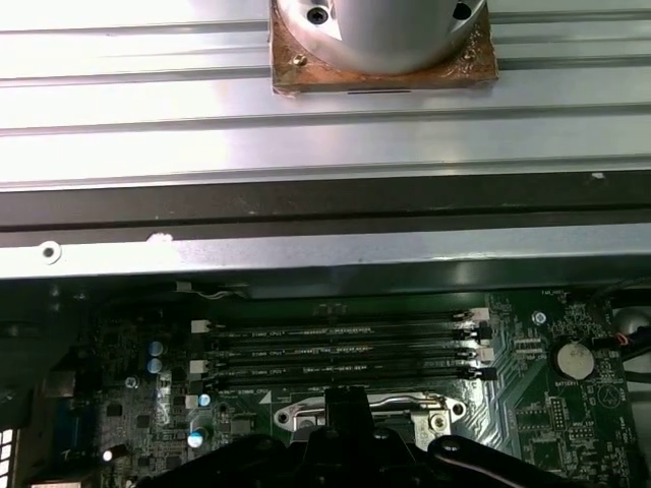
What is the true 3D distance from the point at (219, 320) to the point at (48, 246)? I need it in mm. Say it as you would aloud.
one hundred forty-eight millimetres

need distance the point at (513, 92) to the point at (432, 252)
I need it in mm. Say it as you would aloud.
two hundred fifty-five millimetres

What depth does the camera see the point at (219, 320) at? I need it in mm. Say it as you would aloud.
two hundred twenty-five millimetres

hey which is further back, the point at (113, 332) or the point at (93, 54)
the point at (93, 54)

In this picture, how far from the camera is the point at (48, 246)? I need it in mm. Say it as you would aloud.
eighty-three millimetres

